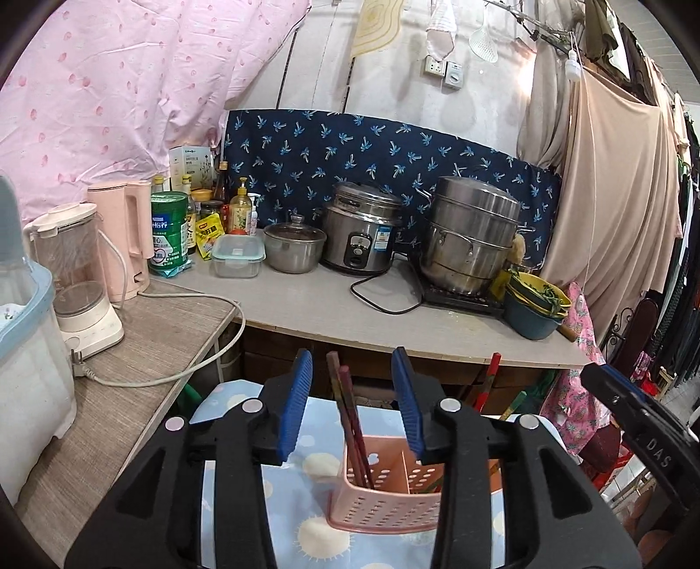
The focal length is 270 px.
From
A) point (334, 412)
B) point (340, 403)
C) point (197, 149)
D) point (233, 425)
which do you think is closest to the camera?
point (233, 425)

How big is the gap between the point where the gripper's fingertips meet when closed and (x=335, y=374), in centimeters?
7.6

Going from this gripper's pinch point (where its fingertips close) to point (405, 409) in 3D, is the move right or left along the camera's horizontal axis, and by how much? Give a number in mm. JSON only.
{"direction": "right", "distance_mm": 21}

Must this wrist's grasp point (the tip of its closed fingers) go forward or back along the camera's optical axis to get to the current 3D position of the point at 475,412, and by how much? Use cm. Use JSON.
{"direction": "back", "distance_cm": 6.0}

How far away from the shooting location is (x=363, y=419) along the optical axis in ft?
1.330

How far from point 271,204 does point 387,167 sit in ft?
1.653

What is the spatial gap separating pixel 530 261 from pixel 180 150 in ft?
4.605

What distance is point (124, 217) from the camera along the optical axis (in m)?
0.365

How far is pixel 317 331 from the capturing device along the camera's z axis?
21.66 inches

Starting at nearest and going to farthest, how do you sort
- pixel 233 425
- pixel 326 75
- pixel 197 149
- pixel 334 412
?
pixel 233 425
pixel 334 412
pixel 197 149
pixel 326 75

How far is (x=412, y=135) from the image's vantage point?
2.893ft

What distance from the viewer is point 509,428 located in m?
0.067

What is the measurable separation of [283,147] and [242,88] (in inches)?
13.03

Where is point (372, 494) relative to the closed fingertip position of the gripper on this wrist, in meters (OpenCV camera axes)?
(0.018, 0.140, 0.042)

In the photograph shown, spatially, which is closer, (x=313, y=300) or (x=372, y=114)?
(x=313, y=300)

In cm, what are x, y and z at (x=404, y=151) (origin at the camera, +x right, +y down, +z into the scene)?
(20.0, -49.5, 91.1)

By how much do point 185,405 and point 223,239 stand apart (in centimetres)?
48.0

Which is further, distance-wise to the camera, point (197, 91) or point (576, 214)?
point (576, 214)

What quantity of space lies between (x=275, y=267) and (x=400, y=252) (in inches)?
22.12

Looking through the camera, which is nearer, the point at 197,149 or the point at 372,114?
the point at 197,149

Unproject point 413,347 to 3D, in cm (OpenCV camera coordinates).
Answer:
(13.4, 13.7, 55.7)

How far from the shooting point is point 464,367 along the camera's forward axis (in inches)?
28.05

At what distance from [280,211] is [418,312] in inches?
28.84

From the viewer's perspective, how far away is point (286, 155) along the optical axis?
0.951 m

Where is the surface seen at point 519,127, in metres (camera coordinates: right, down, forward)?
(0.794, -0.736, 0.925)

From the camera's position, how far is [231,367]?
722 millimetres

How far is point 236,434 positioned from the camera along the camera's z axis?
6.2 centimetres
